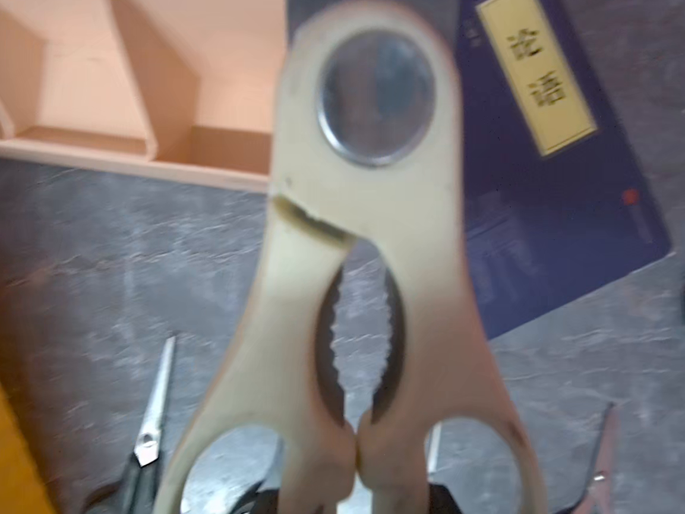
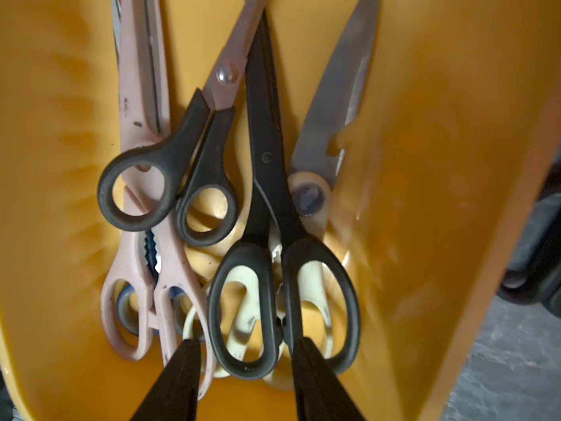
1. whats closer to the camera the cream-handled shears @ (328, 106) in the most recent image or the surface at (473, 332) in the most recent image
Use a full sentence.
Between the cream-handled shears @ (328, 106) in the most recent image and the surface at (473, 332) in the most recent image, the one more in the foreground is the surface at (473, 332) in the most recent image.
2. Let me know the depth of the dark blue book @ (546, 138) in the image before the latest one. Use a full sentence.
Seen from the camera, the dark blue book @ (546, 138) in the image before the latest one lies at a depth of 235 mm.
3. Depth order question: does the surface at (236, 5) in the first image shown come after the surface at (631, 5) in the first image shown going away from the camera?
No
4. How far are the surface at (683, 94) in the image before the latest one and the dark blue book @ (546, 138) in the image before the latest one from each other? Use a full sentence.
The actual distance between the surface at (683, 94) in the image before the latest one and the dark blue book @ (546, 138) in the image before the latest one is close to 90 mm.
